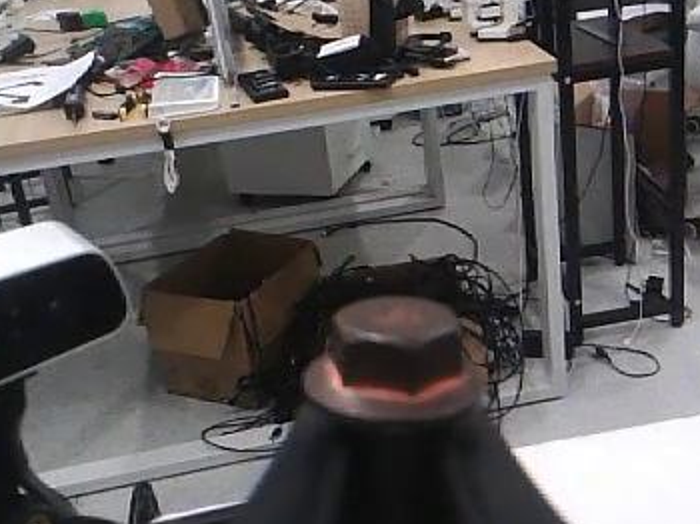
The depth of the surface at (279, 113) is 68.4 inches.
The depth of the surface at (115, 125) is 69.9 inches.
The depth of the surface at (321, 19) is 84.8 inches.
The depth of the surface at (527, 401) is 80.2 inches.
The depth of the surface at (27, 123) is 72.9 inches.
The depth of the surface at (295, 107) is 68.3 inches.
